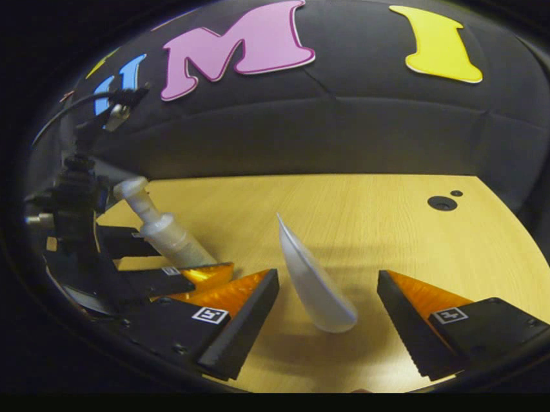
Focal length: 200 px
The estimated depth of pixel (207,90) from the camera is 35.5 cm.
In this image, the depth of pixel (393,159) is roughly 35.9 cm.
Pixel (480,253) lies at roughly 12.6 cm from the camera.
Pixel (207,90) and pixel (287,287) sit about 48.1 cm from each other.
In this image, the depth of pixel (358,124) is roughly 33.1 cm.
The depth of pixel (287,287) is 19.4 cm.
